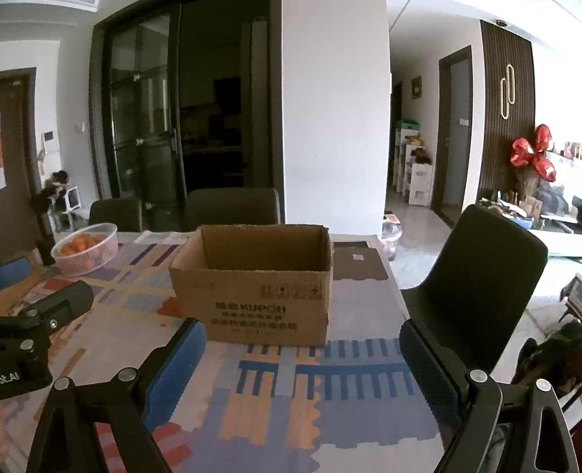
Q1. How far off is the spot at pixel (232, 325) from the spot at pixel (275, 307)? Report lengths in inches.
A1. 3.3 in

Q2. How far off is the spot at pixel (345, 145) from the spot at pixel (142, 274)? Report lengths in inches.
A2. 47.8 in

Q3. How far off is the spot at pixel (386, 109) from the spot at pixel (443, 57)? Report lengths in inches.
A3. 93.9 in

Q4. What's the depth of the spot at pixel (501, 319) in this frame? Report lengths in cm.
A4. 48.4 cm

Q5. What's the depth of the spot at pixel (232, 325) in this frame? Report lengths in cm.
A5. 38.3 cm

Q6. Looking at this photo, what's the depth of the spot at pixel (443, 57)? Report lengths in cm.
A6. 236.6 cm

